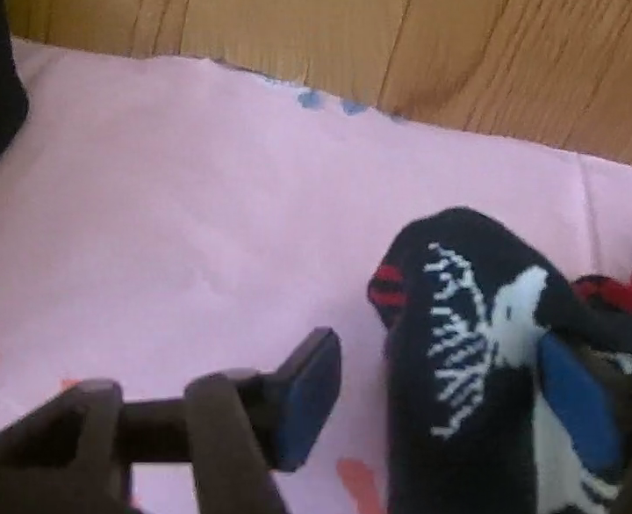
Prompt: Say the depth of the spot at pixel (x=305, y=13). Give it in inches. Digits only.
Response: 9.7

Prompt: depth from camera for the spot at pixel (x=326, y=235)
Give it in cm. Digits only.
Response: 21.8

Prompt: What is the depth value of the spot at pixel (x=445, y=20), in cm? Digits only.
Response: 24.0

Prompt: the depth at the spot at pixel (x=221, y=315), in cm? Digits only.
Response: 19.1

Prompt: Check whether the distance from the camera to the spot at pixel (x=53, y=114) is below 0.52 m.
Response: yes

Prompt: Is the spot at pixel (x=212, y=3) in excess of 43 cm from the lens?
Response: no

